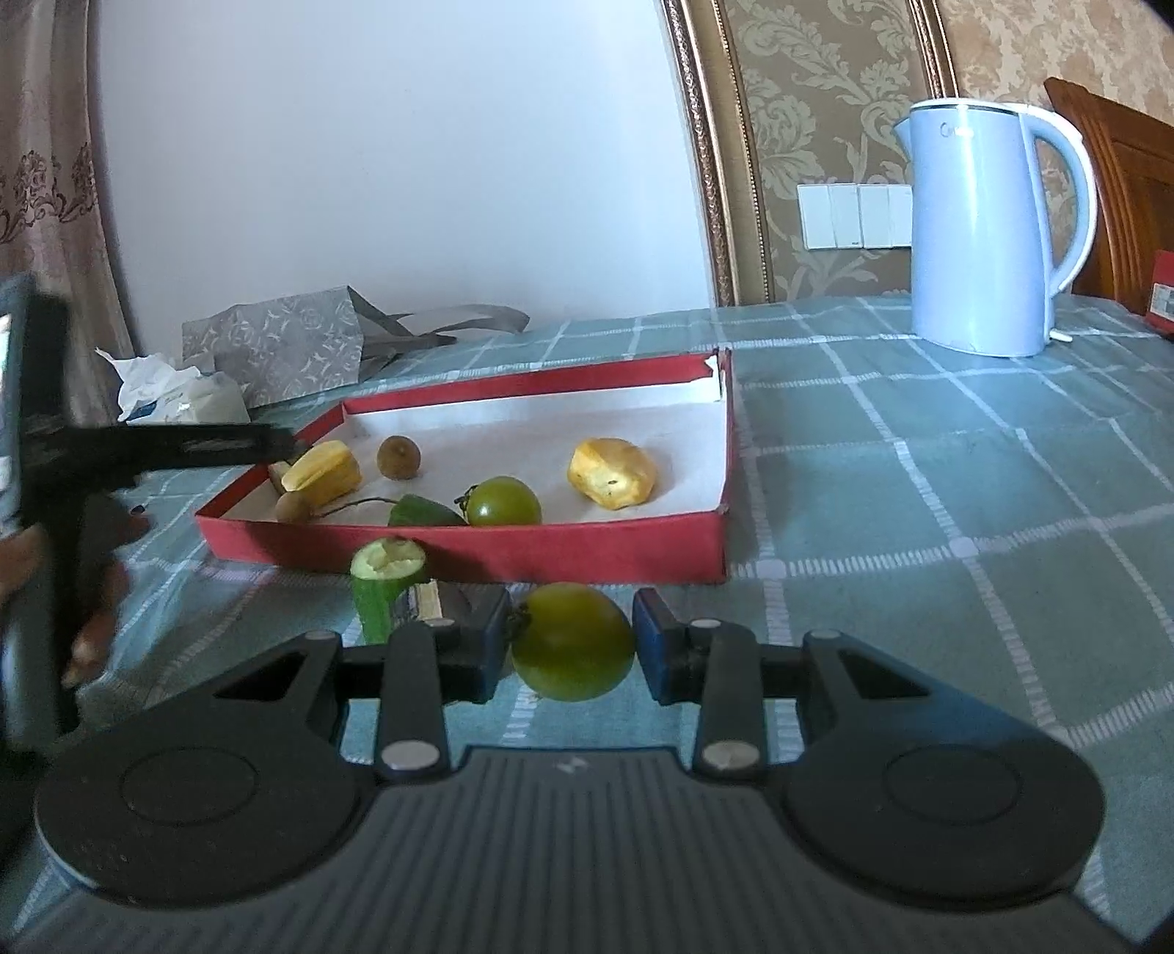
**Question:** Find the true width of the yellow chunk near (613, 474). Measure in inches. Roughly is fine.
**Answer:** 2 inches.

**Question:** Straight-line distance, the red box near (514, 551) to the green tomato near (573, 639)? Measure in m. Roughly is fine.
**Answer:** 0.11 meters.

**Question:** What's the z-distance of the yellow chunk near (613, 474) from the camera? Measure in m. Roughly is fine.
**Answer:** 0.27 meters.

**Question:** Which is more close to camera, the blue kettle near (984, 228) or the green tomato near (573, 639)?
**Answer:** The green tomato.

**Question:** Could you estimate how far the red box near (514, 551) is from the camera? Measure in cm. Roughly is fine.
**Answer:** 23 centimeters.

